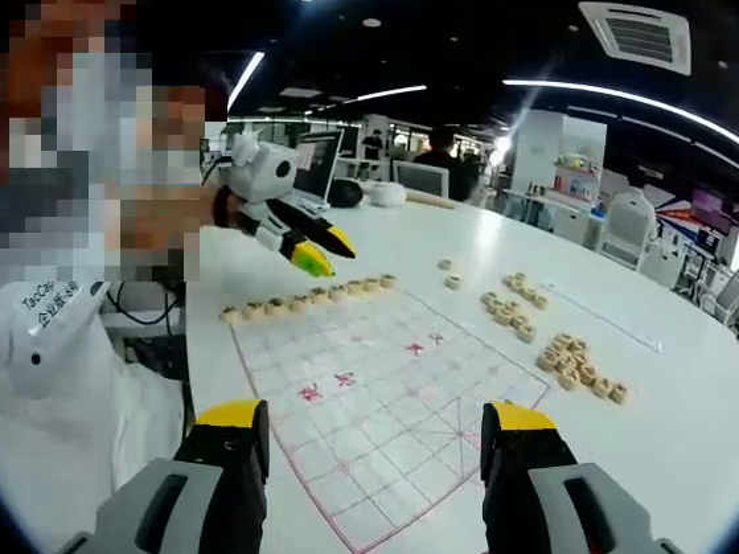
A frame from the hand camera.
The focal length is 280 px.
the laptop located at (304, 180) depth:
938 mm
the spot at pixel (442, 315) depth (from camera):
364 mm
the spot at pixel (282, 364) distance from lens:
257 mm
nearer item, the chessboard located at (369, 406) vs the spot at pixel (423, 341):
the chessboard located at (369, 406)
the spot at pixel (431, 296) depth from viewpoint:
409 mm
